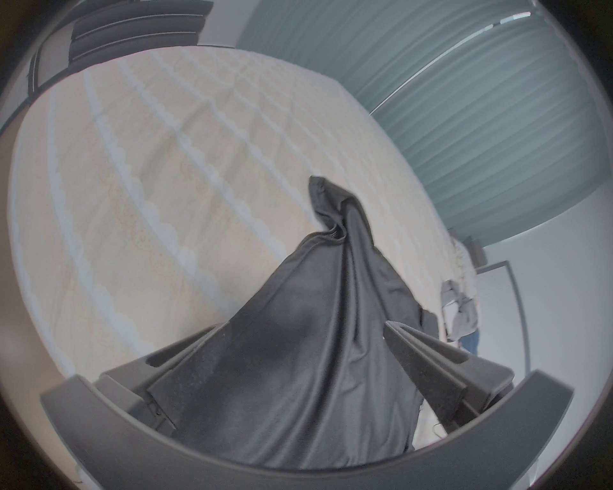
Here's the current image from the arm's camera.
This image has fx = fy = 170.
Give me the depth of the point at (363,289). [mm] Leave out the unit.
209
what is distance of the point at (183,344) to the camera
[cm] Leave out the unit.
6.1
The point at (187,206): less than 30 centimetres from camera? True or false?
true
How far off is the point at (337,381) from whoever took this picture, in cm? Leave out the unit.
14.6
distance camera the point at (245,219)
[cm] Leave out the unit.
16.4
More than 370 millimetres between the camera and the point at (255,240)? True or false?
false
